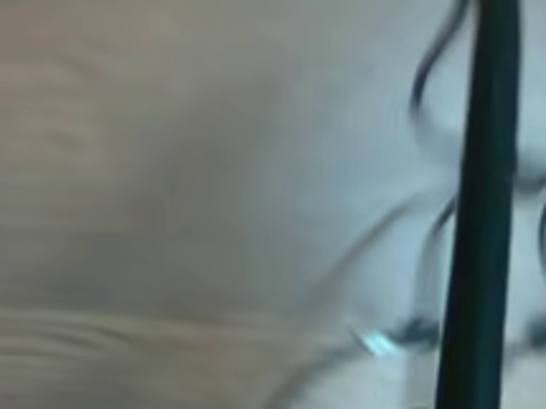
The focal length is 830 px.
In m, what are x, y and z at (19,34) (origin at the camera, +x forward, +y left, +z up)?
(0.445, 0.123, 0.086)

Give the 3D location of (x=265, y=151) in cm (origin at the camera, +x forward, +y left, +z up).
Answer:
(43.7, 0.2, 2.8)

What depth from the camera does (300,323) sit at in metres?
0.433

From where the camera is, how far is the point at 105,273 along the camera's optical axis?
0.439m

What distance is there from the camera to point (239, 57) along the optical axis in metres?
0.439

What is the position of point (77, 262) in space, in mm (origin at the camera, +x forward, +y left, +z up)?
(440, 93, -28)

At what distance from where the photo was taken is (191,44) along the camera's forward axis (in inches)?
17.32

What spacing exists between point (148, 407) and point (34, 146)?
141 millimetres

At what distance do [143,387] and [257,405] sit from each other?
0.185ft

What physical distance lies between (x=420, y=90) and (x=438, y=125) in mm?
21

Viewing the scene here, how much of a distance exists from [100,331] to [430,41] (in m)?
0.223

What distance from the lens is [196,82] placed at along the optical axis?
17.29 inches

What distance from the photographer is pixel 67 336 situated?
1.441 ft

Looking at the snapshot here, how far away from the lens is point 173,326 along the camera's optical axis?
0.437 m

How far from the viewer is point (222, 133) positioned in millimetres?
438

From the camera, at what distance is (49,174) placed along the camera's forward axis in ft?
1.449

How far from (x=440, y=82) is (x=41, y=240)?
0.216 meters
